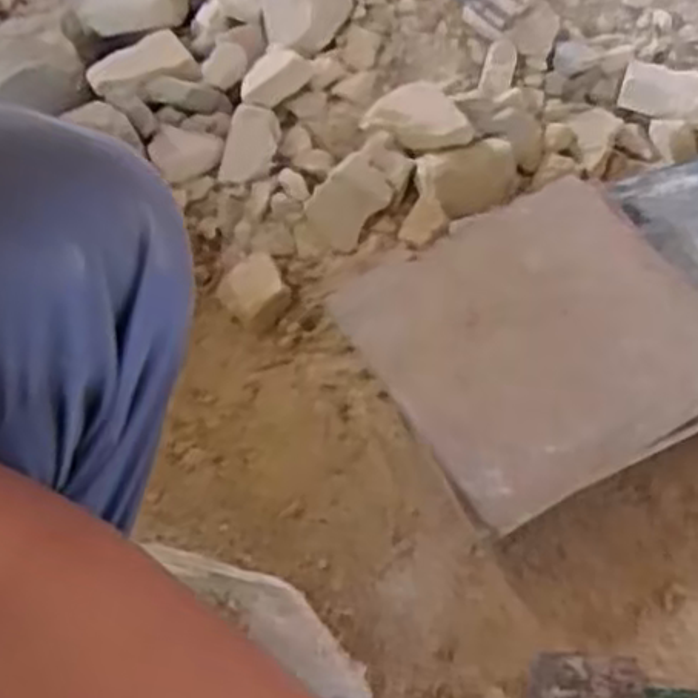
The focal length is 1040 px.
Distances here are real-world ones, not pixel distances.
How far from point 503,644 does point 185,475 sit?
28.7 centimetres

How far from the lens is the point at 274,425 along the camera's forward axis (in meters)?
0.873

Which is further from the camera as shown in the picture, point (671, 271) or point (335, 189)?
point (335, 189)

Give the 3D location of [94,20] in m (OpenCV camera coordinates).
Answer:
(-0.281, -0.365, 1.178)

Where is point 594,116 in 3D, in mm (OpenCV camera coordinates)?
(245, -232, 1021)

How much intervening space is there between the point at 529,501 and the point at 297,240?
38.1 cm

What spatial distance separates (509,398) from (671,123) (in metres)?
0.399

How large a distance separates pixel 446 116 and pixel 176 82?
0.268m

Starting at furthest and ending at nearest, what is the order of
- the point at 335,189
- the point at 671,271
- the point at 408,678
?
the point at 335,189 > the point at 671,271 > the point at 408,678

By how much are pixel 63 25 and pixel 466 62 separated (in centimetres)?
44.4

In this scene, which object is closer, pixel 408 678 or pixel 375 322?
pixel 408 678

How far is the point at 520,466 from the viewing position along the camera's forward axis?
2.450ft

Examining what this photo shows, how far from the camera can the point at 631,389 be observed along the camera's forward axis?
75.7 centimetres

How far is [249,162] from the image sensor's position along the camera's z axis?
1.027m

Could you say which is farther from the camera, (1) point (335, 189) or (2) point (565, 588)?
(1) point (335, 189)

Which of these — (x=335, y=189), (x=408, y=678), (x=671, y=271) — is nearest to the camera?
(x=408, y=678)

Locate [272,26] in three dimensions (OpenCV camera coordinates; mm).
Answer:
(-78, -335, 1090)

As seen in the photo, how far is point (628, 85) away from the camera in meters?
1.014

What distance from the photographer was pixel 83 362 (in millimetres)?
415

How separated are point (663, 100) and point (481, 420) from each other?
0.437 meters

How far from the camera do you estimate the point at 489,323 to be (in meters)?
0.812

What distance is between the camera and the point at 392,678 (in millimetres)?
717

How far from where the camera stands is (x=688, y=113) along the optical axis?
3.275ft
